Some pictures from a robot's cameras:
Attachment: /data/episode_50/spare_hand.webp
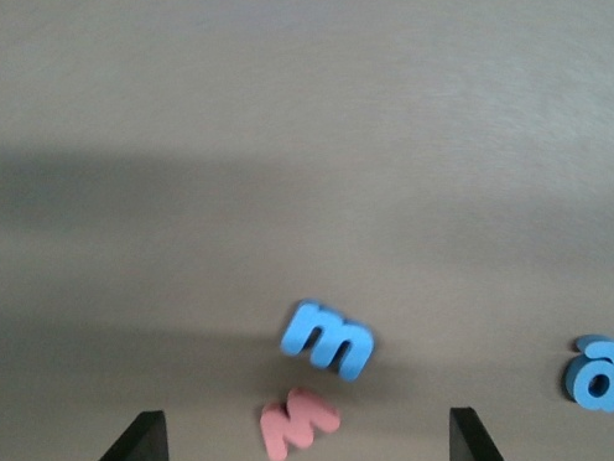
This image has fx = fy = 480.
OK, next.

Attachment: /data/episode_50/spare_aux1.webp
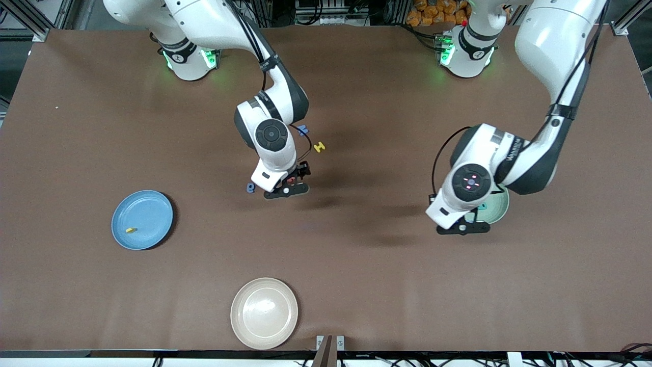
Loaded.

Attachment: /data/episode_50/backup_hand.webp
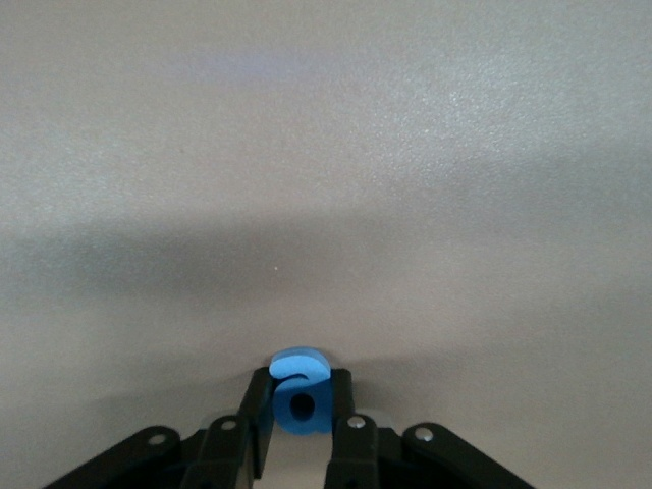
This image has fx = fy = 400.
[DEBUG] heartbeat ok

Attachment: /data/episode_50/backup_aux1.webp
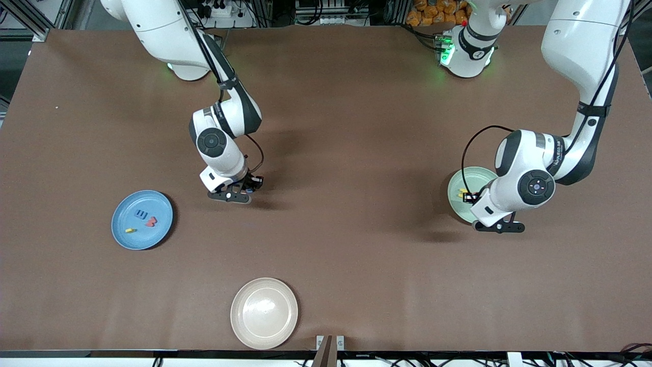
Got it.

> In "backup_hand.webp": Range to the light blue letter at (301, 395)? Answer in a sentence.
From where the picture was taken, the light blue letter at (301, 395) is about 149 millimeters away.
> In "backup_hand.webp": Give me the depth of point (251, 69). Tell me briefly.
The range from the camera to point (251, 69) is 140 millimeters.
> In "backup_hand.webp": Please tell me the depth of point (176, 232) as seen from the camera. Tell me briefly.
Looking through the camera, point (176, 232) is about 147 millimeters away.
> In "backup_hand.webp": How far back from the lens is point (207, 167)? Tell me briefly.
From the lens, point (207, 167) is about 144 millimeters away.
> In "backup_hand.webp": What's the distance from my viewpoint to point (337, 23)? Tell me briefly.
Along the camera's viewing axis, point (337, 23) is 138 millimeters out.
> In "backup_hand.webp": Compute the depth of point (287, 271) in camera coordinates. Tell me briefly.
The depth of point (287, 271) is 149 millimeters.
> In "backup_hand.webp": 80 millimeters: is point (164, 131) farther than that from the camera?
yes
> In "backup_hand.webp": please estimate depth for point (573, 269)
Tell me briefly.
The camera is separated from point (573, 269) by 151 millimeters.
